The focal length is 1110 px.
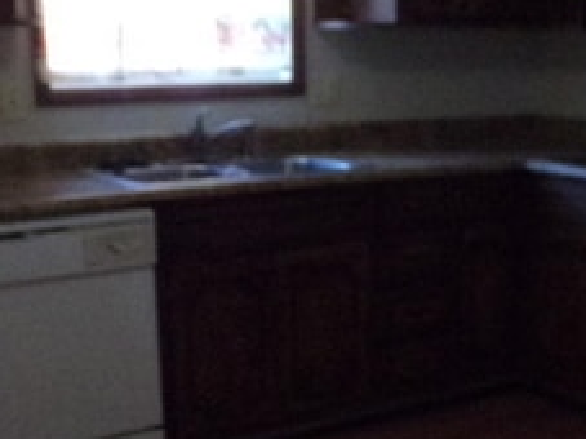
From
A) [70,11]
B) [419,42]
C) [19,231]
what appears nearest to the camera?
[19,231]

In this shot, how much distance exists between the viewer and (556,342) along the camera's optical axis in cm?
393

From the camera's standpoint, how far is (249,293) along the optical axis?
3480 mm

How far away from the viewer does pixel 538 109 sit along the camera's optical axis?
185 inches

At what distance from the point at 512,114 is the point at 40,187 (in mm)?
2150

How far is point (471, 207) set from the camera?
389 centimetres

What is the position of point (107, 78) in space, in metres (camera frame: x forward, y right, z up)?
(3.83, -0.60, 0.46)

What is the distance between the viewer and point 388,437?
12.2 feet

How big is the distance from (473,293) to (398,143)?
30.0 inches

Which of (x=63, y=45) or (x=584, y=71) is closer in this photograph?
(x=63, y=45)

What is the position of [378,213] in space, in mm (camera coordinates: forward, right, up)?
(3693, 284, 21)

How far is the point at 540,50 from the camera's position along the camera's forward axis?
4.67 metres

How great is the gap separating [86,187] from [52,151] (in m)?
0.43

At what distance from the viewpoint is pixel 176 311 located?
3.37m

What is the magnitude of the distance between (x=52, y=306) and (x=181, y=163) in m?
0.90

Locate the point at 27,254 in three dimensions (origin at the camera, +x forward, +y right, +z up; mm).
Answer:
(3095, -700, -96)

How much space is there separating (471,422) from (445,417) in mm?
102

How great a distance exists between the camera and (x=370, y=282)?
372cm

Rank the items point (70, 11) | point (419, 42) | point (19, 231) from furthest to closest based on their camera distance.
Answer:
point (419, 42)
point (70, 11)
point (19, 231)

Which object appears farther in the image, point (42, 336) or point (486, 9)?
point (486, 9)

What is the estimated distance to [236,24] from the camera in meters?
4.07

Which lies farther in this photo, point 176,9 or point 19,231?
point 176,9
